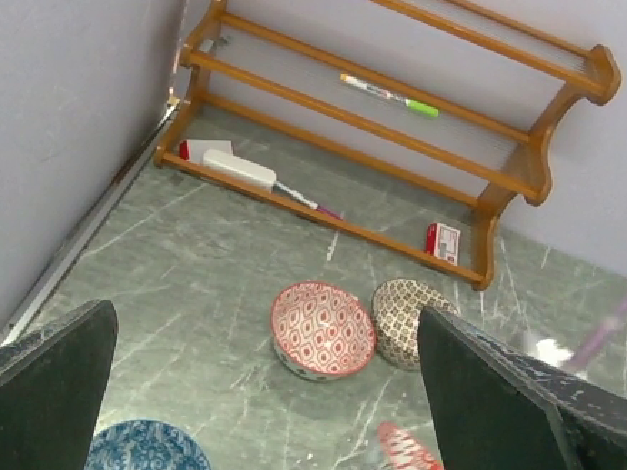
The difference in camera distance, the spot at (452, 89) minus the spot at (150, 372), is 9.9 inches.
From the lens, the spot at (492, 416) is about 3.9 inches away.
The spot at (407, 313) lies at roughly 25.9 inches from the camera.
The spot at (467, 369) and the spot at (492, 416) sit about 0.5 inches from each other.
